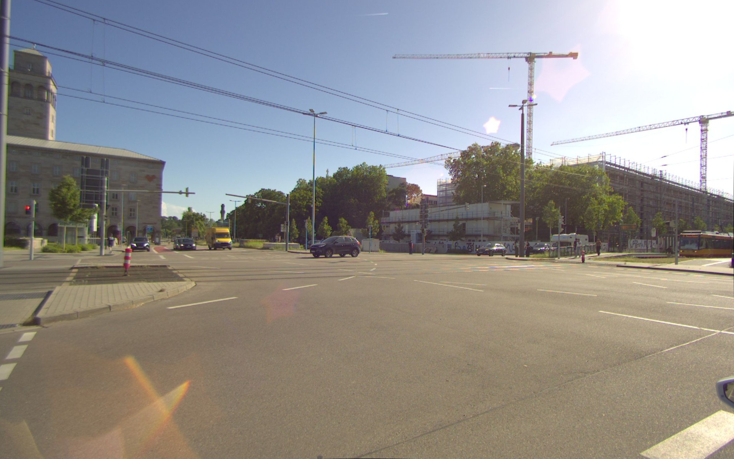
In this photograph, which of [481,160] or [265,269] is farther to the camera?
[481,160]

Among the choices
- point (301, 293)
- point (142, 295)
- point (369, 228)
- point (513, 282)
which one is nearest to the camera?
point (142, 295)

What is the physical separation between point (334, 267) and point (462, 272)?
5162 mm

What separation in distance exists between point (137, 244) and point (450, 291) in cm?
4246

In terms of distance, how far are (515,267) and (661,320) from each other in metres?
11.2

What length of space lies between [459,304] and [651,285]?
28.0 ft

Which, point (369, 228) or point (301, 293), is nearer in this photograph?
point (301, 293)

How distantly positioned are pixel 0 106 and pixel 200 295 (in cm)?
1423

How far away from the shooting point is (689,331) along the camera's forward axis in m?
6.21

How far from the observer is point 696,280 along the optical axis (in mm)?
14261

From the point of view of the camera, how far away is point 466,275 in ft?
44.8

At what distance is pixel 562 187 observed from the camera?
254ft

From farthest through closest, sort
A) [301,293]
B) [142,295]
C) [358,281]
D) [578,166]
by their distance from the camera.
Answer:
1. [578,166]
2. [358,281]
3. [301,293]
4. [142,295]

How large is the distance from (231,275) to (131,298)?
4.57 m

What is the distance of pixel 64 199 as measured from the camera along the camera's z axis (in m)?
32.8

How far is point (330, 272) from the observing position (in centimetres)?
1340

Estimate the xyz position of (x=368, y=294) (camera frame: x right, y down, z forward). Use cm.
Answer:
(-3, 135, 855)

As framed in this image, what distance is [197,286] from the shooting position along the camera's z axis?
9130mm

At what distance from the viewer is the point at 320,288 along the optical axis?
928 cm

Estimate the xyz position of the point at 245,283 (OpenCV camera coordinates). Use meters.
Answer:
(-3.20, 1.27, 9.69)

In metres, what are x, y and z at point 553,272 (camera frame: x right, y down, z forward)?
(7.73, 1.64, 15.82)

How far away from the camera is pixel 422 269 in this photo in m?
15.9

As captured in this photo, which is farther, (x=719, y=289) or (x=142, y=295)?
(x=719, y=289)
